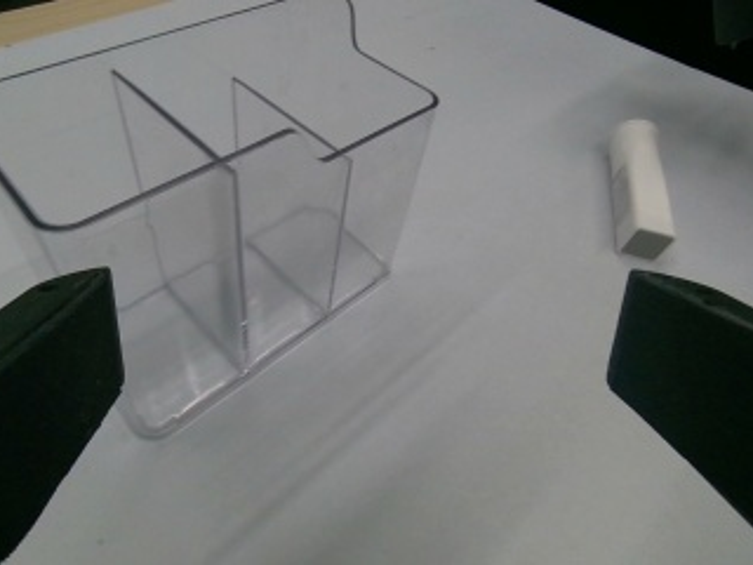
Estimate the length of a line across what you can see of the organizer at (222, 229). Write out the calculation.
Physical size ≈ 11.4 cm
Opposite edges: (152, 39), (319, 323)
Apparent size = √((319 - 152)² + (323 - 39)²) = 329 px
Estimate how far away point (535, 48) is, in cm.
39.4
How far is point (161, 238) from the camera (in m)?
0.12
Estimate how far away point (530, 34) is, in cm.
41.0
